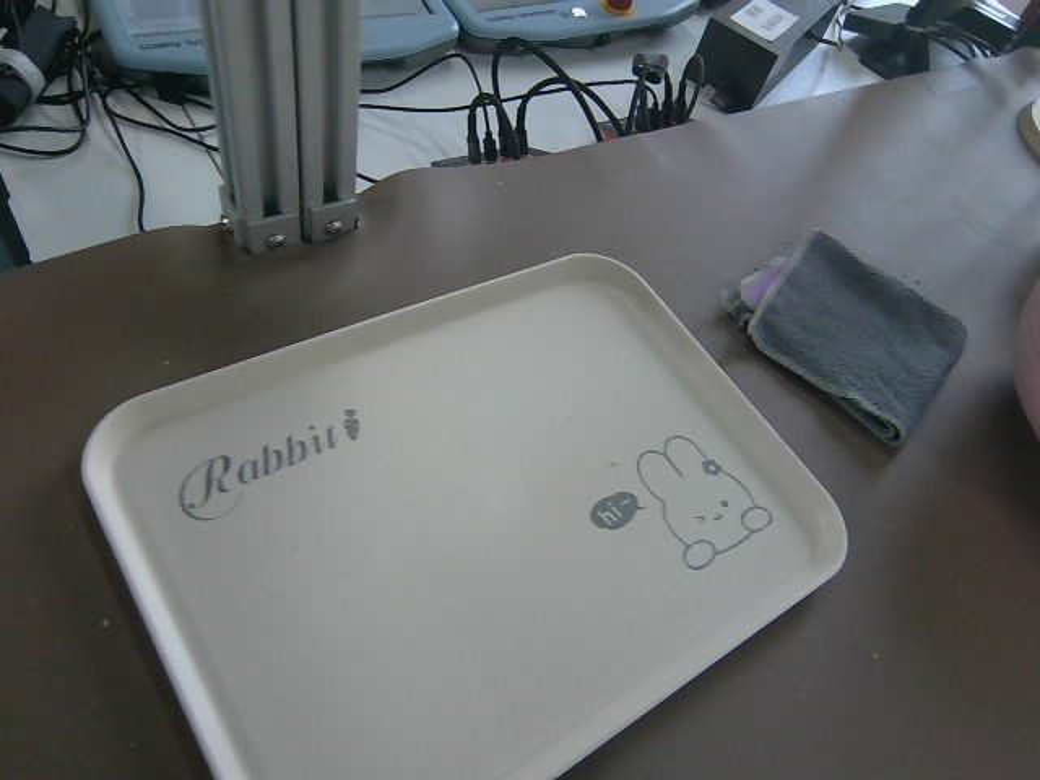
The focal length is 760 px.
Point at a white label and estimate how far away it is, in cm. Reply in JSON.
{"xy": [771, 25], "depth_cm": 77.3}
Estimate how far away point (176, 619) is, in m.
0.29
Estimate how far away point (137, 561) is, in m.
0.30
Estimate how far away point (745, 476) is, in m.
0.40
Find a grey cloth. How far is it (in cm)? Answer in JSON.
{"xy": [836, 320], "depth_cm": 47.1}
